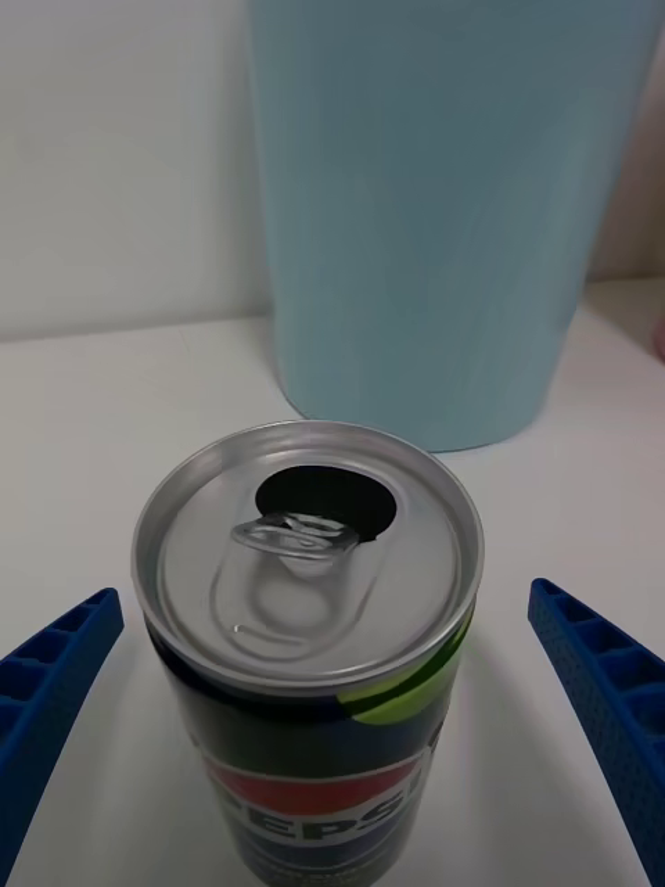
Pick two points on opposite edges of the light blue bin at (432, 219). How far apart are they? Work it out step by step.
Actual span ≈ 13.8 cm
Edge pixels: (266, 225), (597, 225)
Apparent span = 597 − 266 = 331 px
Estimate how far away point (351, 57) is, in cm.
16.9
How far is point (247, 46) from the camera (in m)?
0.28
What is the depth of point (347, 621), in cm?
7.2
